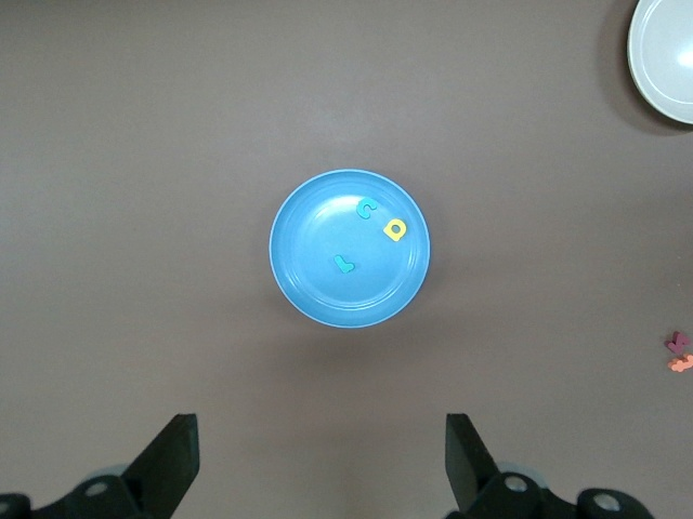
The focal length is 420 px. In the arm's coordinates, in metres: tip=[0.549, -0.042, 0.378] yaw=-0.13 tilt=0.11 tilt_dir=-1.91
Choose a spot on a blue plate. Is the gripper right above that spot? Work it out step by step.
Blue plate: pixel (315, 249)
Where the gripper would land: (348, 256)
Error right in the picture ≈ -0.042 m
Error up in the picture ≈ 0.010 m
Picture right, in the arm's axes = (cos(yaw), sin(yaw)) = (cos(-0.13), sin(-0.13)) = (0.992, -0.130)
Picture up, in the arm's axes = (-sin(yaw), cos(yaw)) = (0.130, 0.992)
Move = error right * picture right + error up * picture up = -0.042 * (0.992, -0.130) + 0.010 * (0.130, 0.992) = (-0.040, 0.015) m
New position = tip + move = (0.549, -0.042) + (-0.040, 0.015) = (0.509, -0.027) m
Distance to move = sqrt((-0.040)^2 + 0.015^2) = 0.043 m
Lined up (within 0.02 m)? 0.043 >= 0.02, so no
